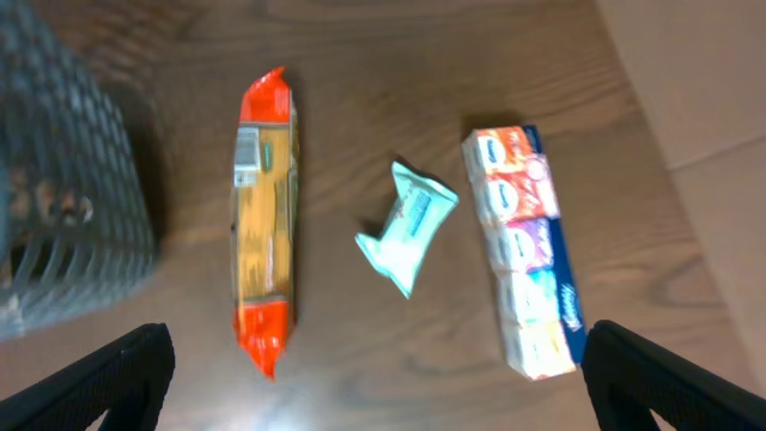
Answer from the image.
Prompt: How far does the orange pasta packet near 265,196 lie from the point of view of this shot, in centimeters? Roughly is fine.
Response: approximately 40 cm

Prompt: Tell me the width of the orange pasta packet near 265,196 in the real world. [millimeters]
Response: approximately 62 mm

